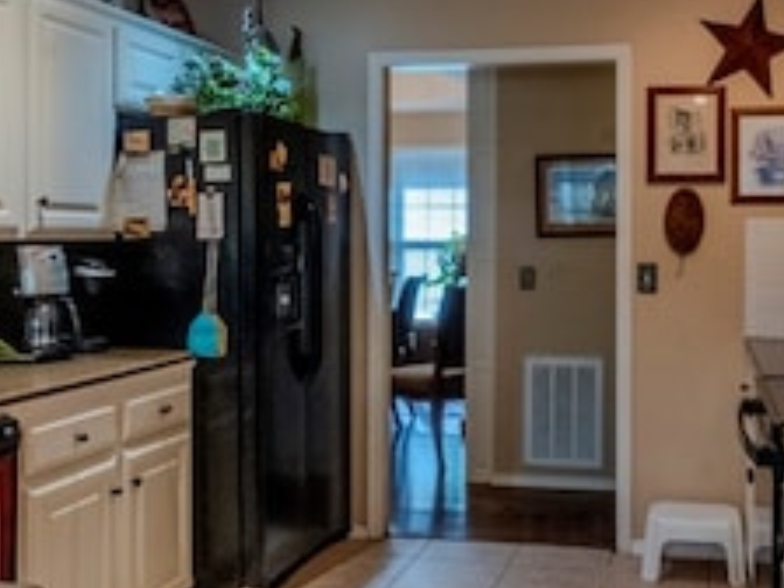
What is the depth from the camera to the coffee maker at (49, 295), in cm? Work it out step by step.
Edge pixels: (44, 244), (53, 356)
Real span across the line of sight ≈ 36.8 cm
Span in the image = sqrt((53 - 44)^2 + (356 - 244)^2) = 112 px
Focal length ≈ 970 px
Distance = focal length * real span / span in the image = 970 * 36.8 / 112 = 318.7 cm
